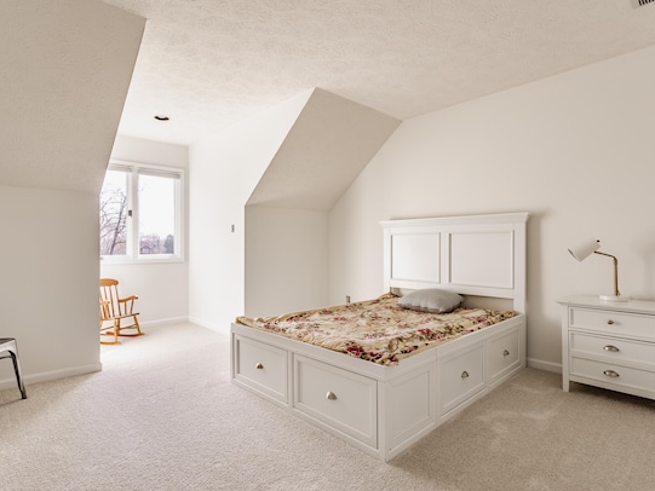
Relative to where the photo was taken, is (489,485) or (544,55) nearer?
(489,485)

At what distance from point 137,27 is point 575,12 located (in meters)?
2.74

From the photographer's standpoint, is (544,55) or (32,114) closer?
(32,114)

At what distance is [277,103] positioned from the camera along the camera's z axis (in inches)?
150

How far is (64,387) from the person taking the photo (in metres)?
2.87

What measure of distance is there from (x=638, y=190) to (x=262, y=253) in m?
3.45

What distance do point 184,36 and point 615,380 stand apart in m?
3.74

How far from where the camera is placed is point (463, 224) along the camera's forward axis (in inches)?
149

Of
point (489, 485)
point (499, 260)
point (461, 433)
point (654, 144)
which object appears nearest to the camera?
point (489, 485)

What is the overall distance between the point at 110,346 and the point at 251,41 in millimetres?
3459

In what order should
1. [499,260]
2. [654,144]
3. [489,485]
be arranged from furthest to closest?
[499,260] → [654,144] → [489,485]

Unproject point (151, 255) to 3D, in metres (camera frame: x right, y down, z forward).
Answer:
(-2.38, 0.14, 5.05)

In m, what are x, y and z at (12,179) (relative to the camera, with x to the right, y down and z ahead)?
(-2.46, -0.52, 2.86)

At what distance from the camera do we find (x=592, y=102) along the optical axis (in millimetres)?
3169

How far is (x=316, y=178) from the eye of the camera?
4.46m

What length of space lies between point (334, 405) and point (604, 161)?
280 cm

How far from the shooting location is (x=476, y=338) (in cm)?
275

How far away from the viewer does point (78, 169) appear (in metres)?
3.02

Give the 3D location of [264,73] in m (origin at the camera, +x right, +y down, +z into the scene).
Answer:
(-0.53, -1.43, 3.13)

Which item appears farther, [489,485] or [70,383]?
[70,383]

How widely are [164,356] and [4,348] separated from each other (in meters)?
1.41

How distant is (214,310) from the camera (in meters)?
4.81

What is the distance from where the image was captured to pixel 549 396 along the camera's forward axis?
112 inches
